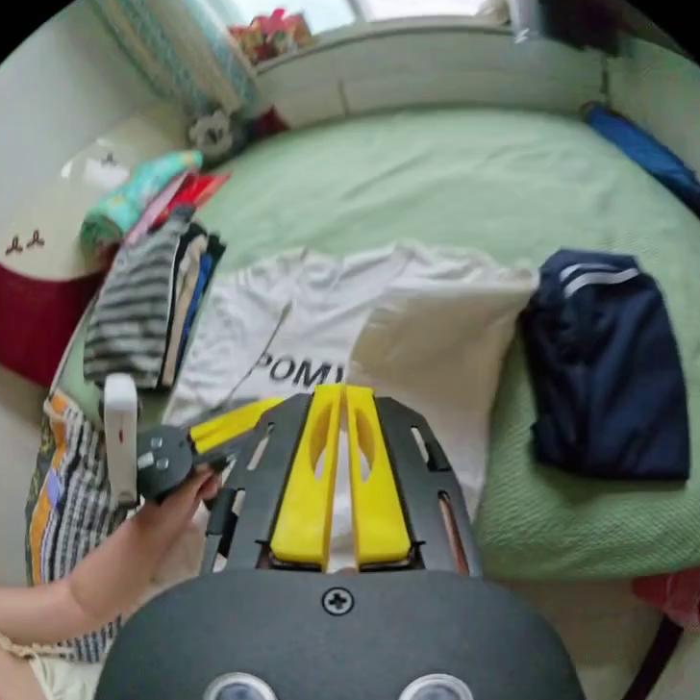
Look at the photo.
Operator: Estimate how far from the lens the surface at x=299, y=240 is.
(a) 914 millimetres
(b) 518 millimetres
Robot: b
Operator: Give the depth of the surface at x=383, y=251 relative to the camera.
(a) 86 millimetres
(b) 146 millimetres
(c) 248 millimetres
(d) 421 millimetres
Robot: d
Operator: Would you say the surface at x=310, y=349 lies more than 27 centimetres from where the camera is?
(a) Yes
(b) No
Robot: a
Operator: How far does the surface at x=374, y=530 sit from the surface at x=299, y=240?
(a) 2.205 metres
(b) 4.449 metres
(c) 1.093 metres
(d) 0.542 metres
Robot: d
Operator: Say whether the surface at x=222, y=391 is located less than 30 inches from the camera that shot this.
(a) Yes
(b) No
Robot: a
